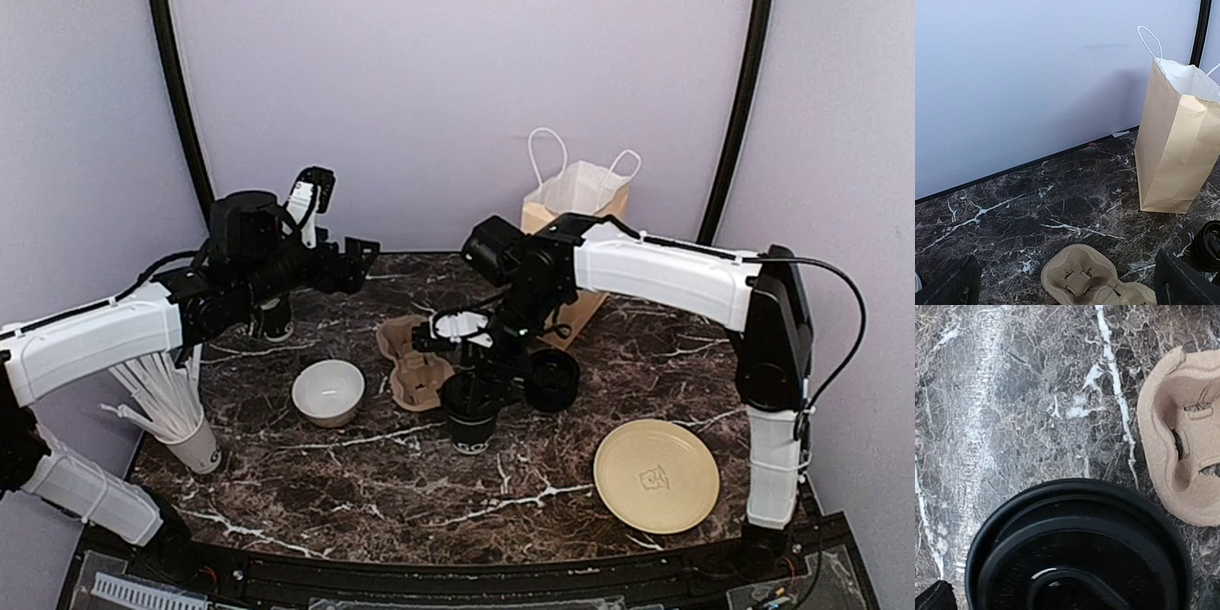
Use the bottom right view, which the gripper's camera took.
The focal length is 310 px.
Prompt: how much sideways and how much vertical for the gripper to target the black lid at x=1078, y=574
In centimeters, please. Roughly is fine.
Response: 0 cm to the left and 1 cm up

